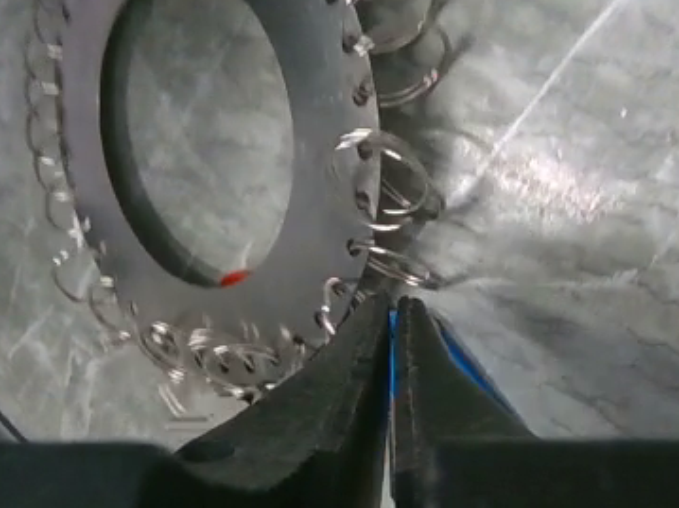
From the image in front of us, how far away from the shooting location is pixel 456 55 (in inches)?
6.19

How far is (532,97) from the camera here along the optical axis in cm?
14.8

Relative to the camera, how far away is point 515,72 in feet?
0.49

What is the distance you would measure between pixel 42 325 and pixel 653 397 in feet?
0.77

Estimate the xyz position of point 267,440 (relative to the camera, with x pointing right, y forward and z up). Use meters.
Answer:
(-0.007, 0.081, -0.020)

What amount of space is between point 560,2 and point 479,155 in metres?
0.04

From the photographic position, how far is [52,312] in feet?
0.96

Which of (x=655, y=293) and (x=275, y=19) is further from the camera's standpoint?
(x=275, y=19)

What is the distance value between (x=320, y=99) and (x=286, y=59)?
0.055 feet

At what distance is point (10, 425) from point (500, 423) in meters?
0.31

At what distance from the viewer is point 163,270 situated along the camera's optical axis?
23.4 centimetres

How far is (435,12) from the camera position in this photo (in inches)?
6.22

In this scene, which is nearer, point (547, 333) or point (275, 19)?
point (547, 333)

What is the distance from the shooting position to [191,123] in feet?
0.71

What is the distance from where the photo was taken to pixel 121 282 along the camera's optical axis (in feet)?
0.82

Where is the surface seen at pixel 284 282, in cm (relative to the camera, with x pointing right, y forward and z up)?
(-1.4, 19.9, -0.7)

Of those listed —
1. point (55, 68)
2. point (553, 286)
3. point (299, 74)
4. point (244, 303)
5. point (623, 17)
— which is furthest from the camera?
point (55, 68)

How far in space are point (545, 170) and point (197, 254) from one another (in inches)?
4.60

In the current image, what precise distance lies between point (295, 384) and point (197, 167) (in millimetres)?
132

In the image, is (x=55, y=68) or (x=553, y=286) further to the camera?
(x=55, y=68)

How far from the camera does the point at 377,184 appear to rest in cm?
17.0

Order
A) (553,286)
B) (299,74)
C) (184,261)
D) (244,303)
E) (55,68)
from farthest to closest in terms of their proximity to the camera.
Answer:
(55,68)
(184,261)
(244,303)
(299,74)
(553,286)

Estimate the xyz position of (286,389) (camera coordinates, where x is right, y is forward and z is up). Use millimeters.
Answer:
(-7, 98, -18)
